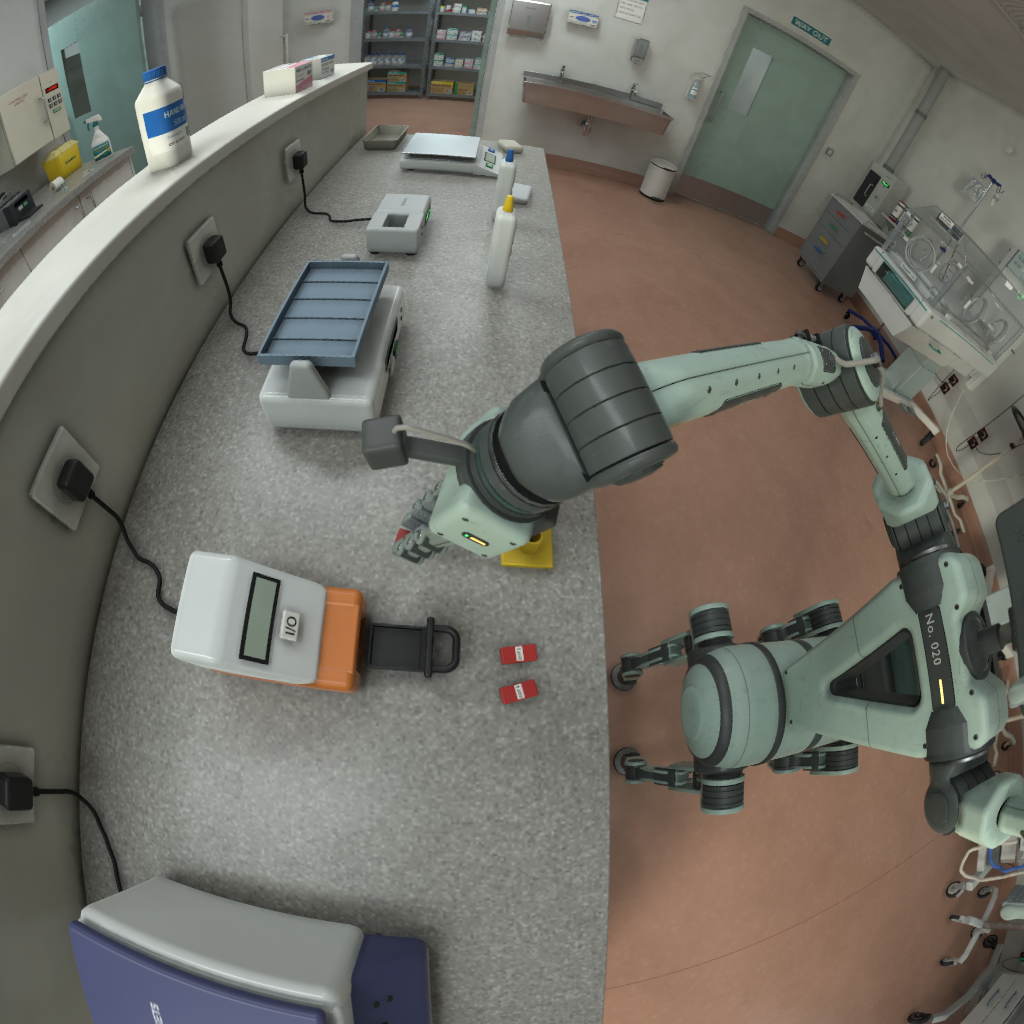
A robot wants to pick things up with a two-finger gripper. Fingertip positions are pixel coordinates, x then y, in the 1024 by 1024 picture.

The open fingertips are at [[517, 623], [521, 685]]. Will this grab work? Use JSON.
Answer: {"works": false, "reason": "blocked"}

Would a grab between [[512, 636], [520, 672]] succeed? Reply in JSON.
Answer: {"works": true}

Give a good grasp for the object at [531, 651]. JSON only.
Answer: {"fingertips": [[515, 634], [521, 673]]}

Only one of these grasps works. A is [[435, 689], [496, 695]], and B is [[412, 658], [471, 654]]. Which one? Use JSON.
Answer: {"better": "B", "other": "finger_hits_object"}

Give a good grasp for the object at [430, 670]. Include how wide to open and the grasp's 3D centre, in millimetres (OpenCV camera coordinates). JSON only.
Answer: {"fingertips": [[416, 650], [469, 654]], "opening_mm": 54, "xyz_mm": [-70, 142, 435]}

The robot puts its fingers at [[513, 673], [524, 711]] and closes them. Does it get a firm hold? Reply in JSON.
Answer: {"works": true}

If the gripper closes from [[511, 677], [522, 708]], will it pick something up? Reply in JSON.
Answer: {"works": true}

